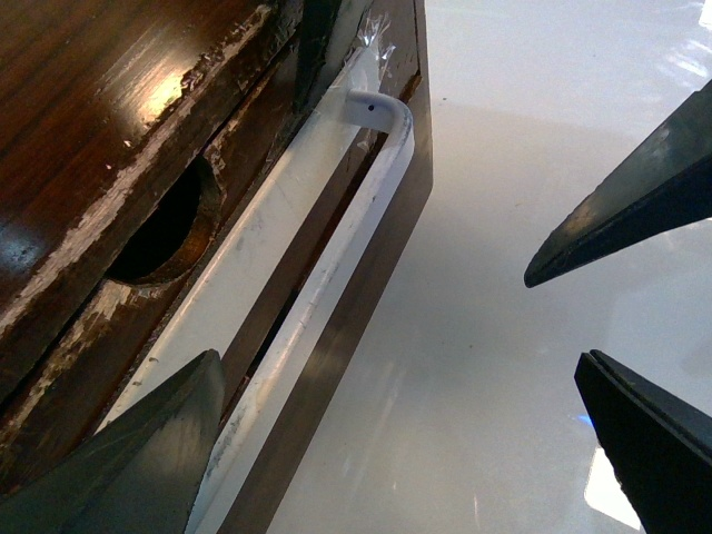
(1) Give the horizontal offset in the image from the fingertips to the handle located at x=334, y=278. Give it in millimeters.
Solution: About 15 millimeters to the left, I think.
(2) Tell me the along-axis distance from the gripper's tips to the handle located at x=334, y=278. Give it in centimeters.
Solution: 3.4 centimeters from the fingertips.
